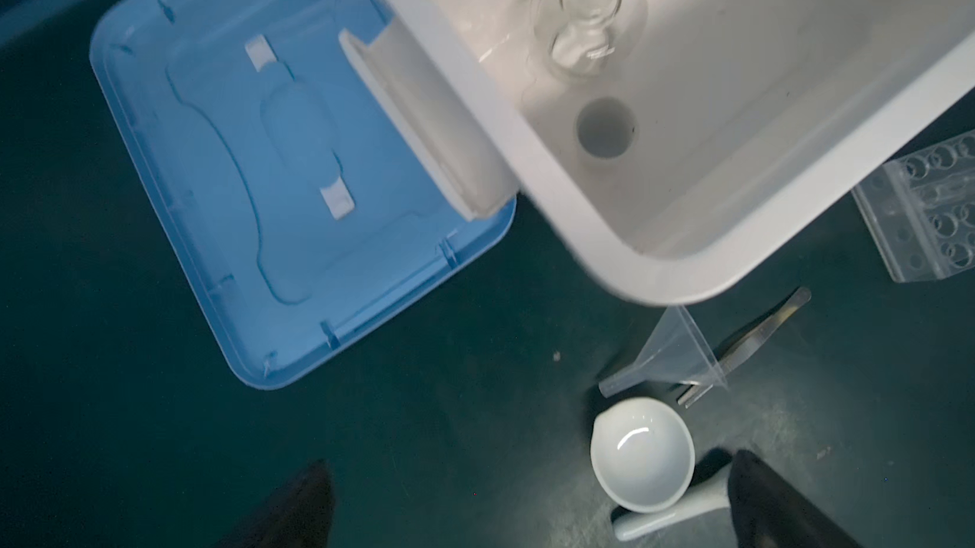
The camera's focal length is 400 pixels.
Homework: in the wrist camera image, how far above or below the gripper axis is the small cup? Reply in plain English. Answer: Offset is 0.6 in up.
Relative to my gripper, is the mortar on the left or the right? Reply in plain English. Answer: Right, judging by the image.
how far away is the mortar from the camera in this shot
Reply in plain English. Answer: 10.5 in.
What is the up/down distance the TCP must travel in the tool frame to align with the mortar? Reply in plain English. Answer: 6.5 in down.
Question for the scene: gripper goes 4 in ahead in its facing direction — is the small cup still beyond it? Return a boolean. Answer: true
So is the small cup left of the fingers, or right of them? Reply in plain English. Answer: For the small cup, it's right.
